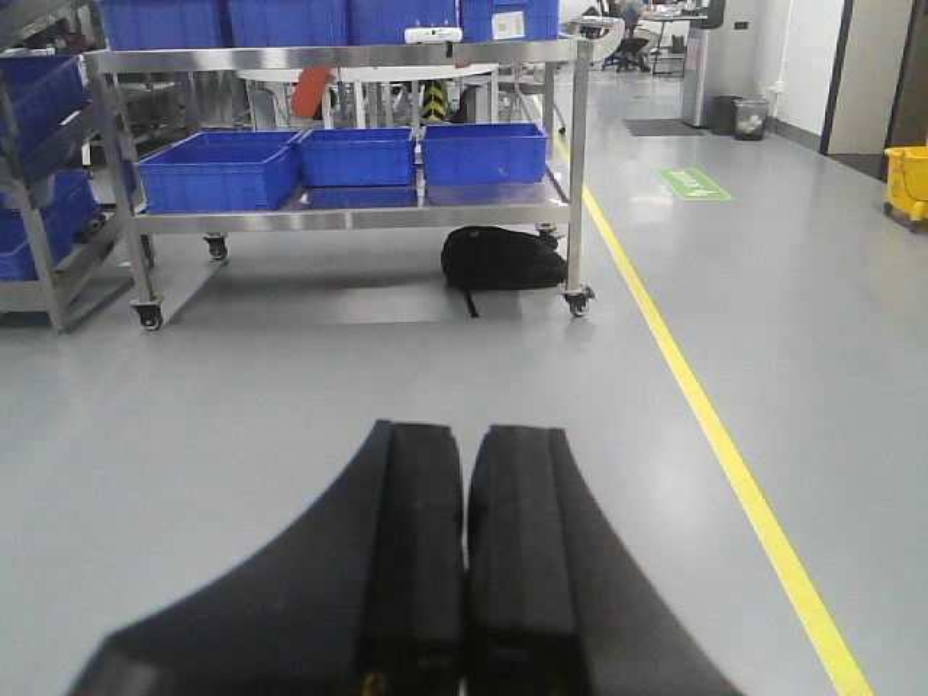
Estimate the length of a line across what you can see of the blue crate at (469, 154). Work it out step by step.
True span ≈ 43.4 cm
Edge pixels: (424, 155), (545, 153)
Span in pixels = √((545 - 424)² + (155 - 153)²) = 121 px
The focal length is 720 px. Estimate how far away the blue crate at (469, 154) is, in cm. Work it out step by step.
Distance = focal length · true span / span in pixels = 720 · 43.4 / 121 = 258.2 cm
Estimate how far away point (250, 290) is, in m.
2.660
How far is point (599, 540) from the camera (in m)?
0.089
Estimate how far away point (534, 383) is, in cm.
199.8
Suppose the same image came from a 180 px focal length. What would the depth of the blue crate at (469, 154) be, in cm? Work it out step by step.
Distance = focal length · true span / span in pixels = 180 · 43.4 / 121 = 64.6 cm
